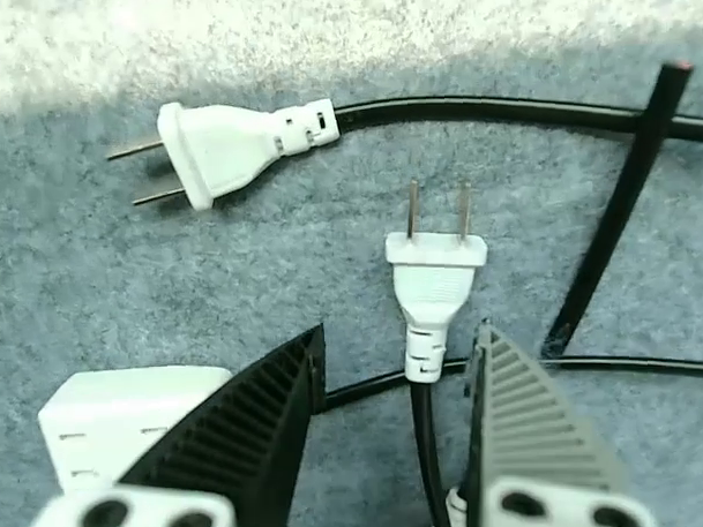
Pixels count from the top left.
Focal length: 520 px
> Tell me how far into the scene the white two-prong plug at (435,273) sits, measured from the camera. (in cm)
around 13 cm
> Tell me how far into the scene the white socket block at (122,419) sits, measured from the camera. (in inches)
around 5 in
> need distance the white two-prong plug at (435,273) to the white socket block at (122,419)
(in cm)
around 9 cm
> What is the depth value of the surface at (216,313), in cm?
around 15 cm
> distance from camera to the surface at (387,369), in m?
around 0.15 m
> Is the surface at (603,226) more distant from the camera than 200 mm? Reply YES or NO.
NO
